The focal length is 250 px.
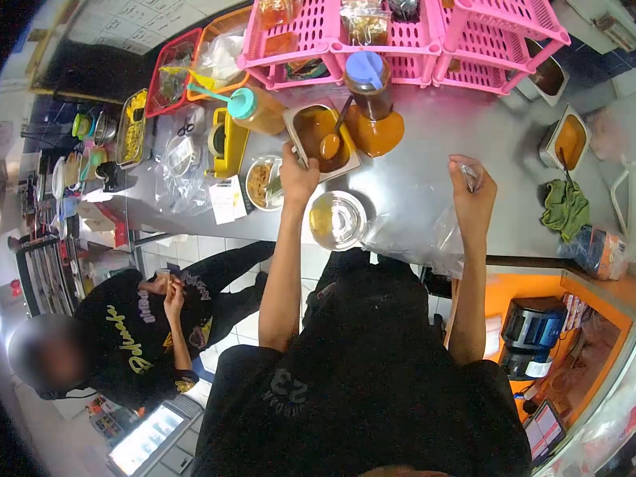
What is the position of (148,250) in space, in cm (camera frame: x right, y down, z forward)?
(-172.2, 12.6, 204.5)

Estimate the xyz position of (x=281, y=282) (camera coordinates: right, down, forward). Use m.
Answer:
(-0.058, 0.070, 0.382)

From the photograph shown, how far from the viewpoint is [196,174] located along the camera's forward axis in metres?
0.617

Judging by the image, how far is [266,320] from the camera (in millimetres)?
372

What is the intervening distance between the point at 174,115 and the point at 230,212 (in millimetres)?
390

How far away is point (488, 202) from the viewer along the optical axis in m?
0.283

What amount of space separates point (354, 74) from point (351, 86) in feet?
0.110

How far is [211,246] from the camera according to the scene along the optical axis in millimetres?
1766

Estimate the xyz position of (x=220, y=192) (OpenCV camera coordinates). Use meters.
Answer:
(-0.255, -0.118, 0.599)

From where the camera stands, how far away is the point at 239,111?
1.255 ft

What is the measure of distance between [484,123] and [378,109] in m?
0.340

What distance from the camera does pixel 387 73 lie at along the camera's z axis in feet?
1.074

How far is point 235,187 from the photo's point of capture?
59.2 centimetres

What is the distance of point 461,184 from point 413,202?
552 mm

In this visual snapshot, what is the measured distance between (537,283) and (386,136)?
561 millimetres

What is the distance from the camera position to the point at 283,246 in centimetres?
39.5

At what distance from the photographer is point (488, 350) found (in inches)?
20.69
